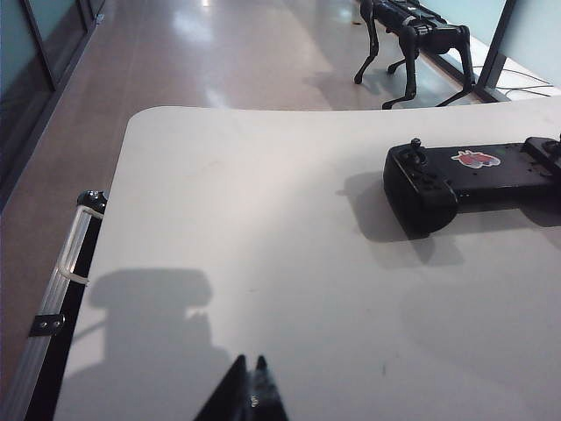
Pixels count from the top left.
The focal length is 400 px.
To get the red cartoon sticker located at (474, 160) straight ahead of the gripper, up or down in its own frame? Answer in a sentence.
In gripper coordinates, pointing straight at the red cartoon sticker located at (474, 160) requires the gripper to move down.
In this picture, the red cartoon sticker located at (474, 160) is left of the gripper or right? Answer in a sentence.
With respect to the fingers, the red cartoon sticker located at (474, 160) is located on the right.
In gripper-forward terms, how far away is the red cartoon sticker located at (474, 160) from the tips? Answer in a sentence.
The along-axis distance from the fingertips to the red cartoon sticker located at (474, 160) works out to 34 centimetres.
